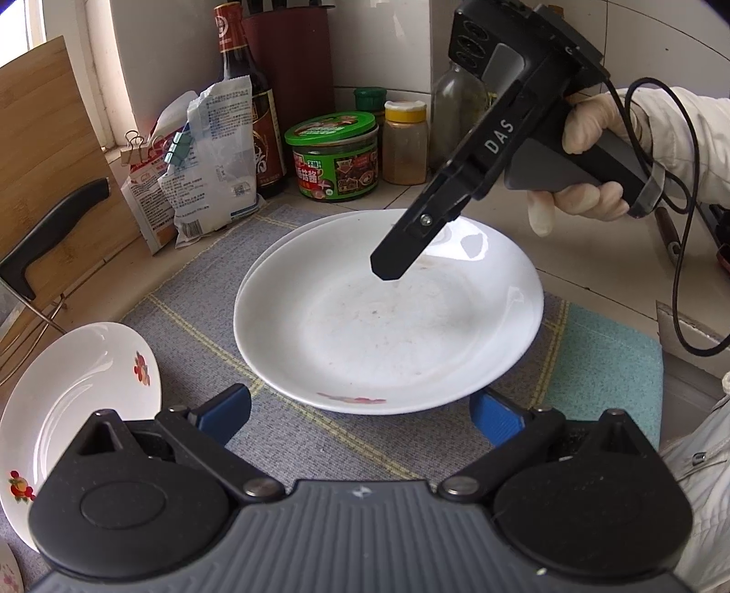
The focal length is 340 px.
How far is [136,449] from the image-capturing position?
0.211ft

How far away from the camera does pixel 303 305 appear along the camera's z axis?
0.649 feet

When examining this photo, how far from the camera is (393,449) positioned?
171 mm

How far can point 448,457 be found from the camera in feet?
0.542

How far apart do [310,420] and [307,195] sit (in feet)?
0.871

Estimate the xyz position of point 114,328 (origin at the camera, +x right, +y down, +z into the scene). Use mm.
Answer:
(-182, 17, 202)

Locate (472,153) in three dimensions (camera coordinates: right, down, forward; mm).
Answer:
(42, -57, 114)

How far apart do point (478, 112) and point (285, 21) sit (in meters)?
0.248

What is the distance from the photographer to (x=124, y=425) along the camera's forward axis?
2.91 inches

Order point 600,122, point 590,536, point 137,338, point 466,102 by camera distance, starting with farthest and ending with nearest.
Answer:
point 466,102
point 137,338
point 600,122
point 590,536

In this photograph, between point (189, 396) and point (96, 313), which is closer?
point (189, 396)

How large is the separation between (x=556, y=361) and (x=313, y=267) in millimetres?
174

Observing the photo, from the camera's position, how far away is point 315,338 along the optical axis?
0.185 meters

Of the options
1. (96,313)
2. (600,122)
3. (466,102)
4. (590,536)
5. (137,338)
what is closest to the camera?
(590,536)

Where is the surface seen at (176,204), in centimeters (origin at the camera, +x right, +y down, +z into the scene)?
(-18.4, -10.1, 29.2)

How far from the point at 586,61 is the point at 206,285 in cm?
31.4

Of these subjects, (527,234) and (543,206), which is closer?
(543,206)

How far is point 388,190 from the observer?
0.377 meters

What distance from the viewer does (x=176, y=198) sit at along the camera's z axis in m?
0.290

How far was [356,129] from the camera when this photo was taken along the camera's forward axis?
0.308m

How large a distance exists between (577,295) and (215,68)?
1.560ft

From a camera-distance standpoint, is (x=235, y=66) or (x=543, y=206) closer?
(x=543, y=206)

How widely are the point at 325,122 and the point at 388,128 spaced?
2.83 inches
